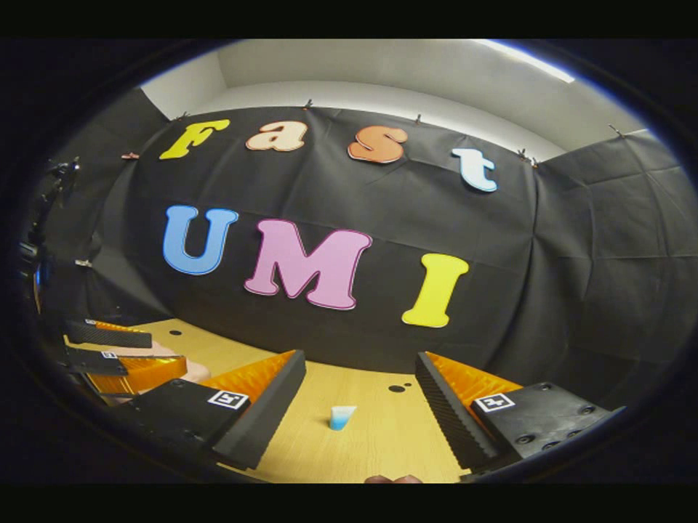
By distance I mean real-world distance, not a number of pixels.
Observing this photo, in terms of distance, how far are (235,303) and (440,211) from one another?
2.664ft

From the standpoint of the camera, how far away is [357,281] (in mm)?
693

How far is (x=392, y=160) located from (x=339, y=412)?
855mm

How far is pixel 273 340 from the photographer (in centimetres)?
71.8

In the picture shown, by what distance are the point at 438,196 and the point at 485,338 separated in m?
0.64

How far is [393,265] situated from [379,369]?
0.44 meters

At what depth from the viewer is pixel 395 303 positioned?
693mm

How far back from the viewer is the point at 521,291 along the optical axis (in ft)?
2.20

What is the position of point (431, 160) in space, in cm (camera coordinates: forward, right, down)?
(67.5, 29.0, -42.5)

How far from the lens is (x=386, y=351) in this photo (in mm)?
705

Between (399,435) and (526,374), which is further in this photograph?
(526,374)

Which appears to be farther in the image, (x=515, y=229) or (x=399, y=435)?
(x=515, y=229)

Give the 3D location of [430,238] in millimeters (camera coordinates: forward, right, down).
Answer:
(681, 264, -88)

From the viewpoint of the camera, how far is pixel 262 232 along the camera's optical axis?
690 mm

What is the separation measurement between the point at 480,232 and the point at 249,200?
0.82 metres

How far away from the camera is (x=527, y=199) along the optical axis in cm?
65.6

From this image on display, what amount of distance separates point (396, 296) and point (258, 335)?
52.4cm

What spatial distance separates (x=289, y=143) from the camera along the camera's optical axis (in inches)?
27.16

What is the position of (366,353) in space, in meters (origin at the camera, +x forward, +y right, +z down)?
(0.709, 0.060, 0.363)

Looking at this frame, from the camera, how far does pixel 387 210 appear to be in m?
0.68

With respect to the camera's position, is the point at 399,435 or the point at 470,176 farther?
the point at 470,176
